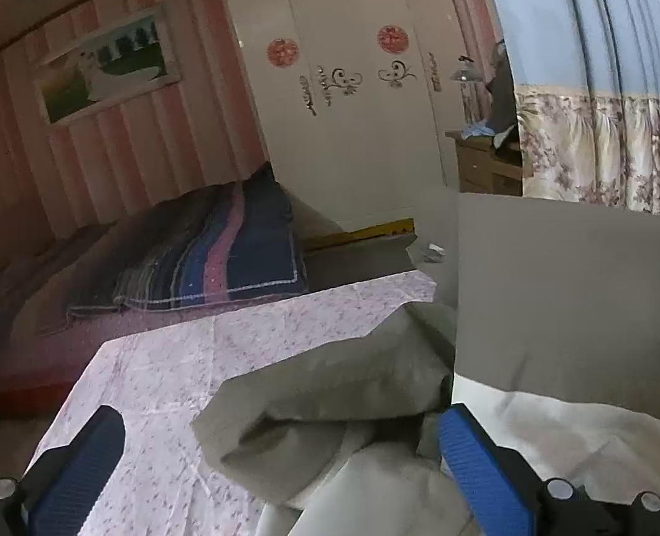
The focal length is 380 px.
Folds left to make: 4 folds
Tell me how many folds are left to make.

There are 4 folds left to make.

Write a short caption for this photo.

Gripper over grey fabric in a bedroom

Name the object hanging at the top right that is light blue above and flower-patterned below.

a curtain

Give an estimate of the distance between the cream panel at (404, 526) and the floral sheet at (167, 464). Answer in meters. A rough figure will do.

0.2

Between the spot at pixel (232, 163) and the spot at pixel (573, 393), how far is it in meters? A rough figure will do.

3.2

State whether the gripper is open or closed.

The gripper is open.

